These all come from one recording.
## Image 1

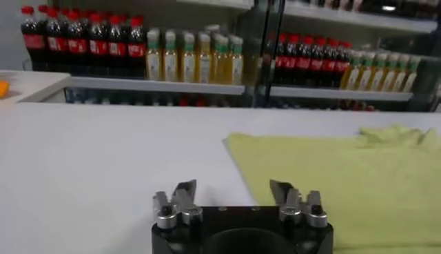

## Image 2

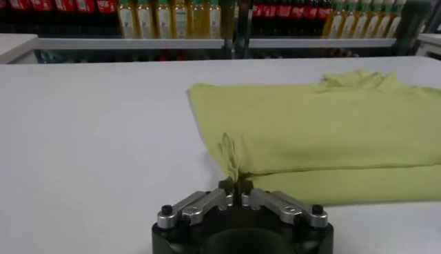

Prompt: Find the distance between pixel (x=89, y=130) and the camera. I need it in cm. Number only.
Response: 29

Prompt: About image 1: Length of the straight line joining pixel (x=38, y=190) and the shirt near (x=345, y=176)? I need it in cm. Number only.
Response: 38

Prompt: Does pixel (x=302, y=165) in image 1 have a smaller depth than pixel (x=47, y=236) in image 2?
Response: no

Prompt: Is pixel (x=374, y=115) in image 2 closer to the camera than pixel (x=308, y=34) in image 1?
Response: yes

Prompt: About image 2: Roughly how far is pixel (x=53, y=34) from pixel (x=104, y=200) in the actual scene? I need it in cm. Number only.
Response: 95

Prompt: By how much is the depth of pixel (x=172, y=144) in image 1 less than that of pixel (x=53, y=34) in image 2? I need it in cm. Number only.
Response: 52

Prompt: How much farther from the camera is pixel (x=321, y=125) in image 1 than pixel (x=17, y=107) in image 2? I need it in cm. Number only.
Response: 16

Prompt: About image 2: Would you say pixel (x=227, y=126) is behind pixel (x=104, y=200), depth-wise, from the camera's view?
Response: yes

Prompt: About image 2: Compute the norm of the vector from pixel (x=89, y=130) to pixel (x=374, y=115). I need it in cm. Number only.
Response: 43

